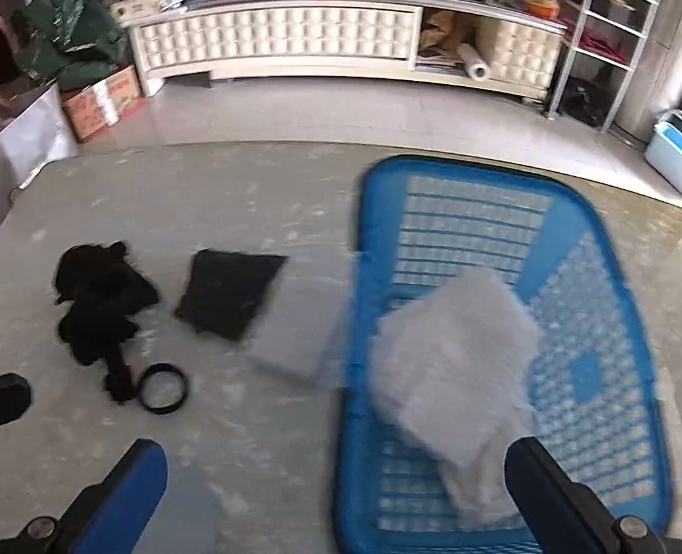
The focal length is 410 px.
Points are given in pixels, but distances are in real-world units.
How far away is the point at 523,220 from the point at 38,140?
1.143m

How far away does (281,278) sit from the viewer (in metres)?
0.349

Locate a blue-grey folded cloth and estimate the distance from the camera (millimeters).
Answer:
(177, 525), 220 millimeters

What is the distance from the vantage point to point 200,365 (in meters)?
0.297

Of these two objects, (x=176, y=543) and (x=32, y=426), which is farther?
(x=32, y=426)

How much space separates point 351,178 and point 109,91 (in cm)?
130.3

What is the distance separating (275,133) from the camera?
3.978ft

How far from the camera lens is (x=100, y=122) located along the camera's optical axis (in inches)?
49.04

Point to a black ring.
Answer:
(164,388)

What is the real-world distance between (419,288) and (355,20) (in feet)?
4.232

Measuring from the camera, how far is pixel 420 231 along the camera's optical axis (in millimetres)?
282

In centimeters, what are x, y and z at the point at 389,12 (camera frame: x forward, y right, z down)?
(118.5, 17.0, -93.7)

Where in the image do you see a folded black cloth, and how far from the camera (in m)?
(230,301), 0.322 m

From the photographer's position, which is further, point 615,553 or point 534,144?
point 534,144

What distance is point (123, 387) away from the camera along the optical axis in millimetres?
277

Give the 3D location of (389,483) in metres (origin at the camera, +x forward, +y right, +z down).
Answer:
(0.240, 0.033, 0.136)

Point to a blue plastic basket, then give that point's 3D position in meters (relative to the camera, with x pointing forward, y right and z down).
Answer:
(624, 298), at (0.188, 0.161, 0.007)

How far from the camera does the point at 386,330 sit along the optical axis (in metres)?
0.251

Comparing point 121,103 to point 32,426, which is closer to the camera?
point 32,426

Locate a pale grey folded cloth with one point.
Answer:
(295, 331)

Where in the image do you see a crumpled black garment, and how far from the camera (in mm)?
(102,298), 292 mm

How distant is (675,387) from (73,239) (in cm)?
66.0

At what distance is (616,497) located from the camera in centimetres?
14.8
